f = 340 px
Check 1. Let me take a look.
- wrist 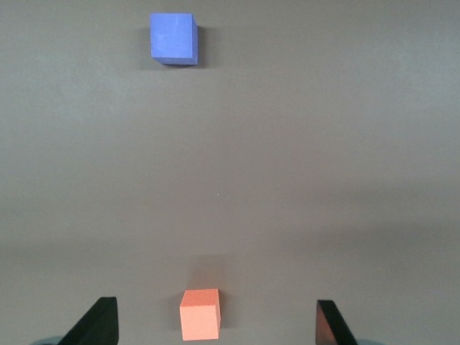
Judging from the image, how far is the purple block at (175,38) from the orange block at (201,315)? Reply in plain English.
Around 43.2 cm.
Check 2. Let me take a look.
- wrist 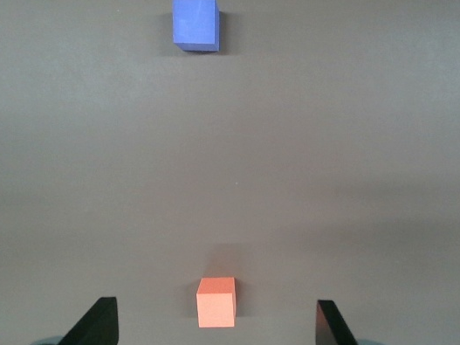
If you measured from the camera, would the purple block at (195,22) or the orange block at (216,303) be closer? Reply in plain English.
The purple block is nearer.
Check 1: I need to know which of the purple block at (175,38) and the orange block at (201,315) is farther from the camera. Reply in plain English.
The orange block, I'd say.
